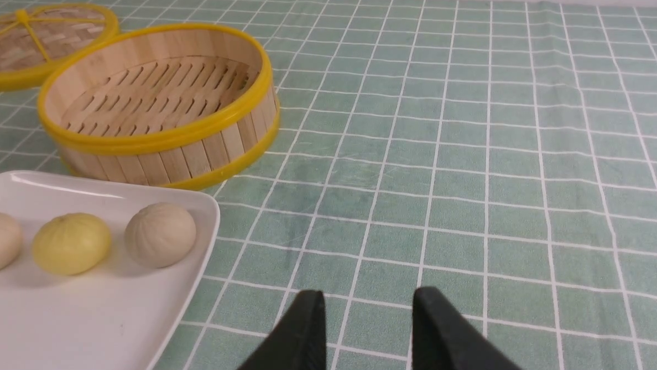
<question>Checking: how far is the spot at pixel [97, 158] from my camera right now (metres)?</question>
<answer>0.437 metres</answer>
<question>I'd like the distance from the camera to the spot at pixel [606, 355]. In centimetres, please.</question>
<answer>31.7 centimetres</answer>
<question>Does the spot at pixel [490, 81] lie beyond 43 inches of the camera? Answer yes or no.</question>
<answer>no</answer>
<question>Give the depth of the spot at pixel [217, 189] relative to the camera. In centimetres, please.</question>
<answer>46.6 centimetres</answer>
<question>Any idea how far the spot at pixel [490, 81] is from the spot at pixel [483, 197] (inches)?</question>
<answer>8.0 inches</answer>
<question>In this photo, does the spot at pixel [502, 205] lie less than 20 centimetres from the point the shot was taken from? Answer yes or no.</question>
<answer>no</answer>
